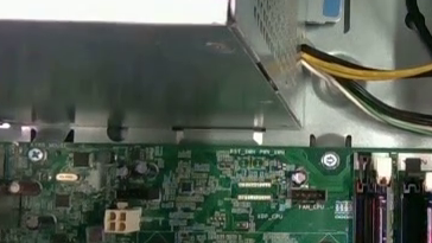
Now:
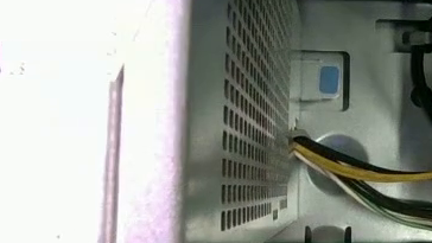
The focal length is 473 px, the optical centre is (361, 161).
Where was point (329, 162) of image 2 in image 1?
[331, 66]
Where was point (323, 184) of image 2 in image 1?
[326, 97]
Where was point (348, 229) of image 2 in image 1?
[348, 136]
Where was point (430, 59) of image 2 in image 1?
out of view
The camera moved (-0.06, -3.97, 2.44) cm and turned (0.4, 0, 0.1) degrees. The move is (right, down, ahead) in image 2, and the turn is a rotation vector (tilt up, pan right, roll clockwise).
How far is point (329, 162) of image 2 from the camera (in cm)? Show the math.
In image 1: (331, 66)
Lens distortion: small
With the camera's turn undone = (331, 66) rotated by (-0.4, 0, -0.1) degrees = (331, 69)
Disparity in y = 69 - 162 = -93 px
Pixels from centre = 69 - 161 = -92 px
Depth = (focal length * move down - pixels from centre * move ahead) / disparity = (473 * (-3.97) - (-92) * 2.44) / (-93) = (-1877.81 - (-224.48)) / (-93) = -1653.33 / (-93) = 17.8 cm
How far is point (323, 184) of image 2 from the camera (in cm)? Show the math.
In image 1: (326, 97)
Lens distortion: small
With the camera's turn undone = (326, 97) rotated by (-0.4, 0, -0.1) degrees = (326, 100)
Disparity in y = 100 - 184 = -84 px
Pixels from centre = 100 - 161 = -61 px
Depth = (focal length * move down - pixels from centre * move ahead) / disparity = (473 * (-3.97) - (-61) * 2.44) / (-84) = (-1877.81 - (-148.84)) / (-84) = -1728.97 / (-84) = 20.6 cm
